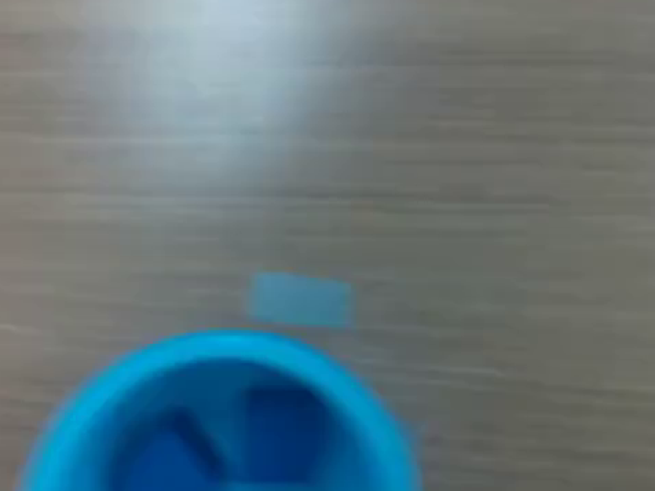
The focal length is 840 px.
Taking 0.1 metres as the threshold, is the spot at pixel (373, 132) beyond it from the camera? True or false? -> True
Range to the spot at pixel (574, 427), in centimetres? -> 28.5 centimetres
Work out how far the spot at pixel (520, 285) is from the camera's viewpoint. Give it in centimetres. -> 28.4 centimetres
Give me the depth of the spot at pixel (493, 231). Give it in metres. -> 0.283 metres
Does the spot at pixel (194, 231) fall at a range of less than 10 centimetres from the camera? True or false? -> False
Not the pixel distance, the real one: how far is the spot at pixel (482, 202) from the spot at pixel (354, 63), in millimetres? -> 63 millimetres
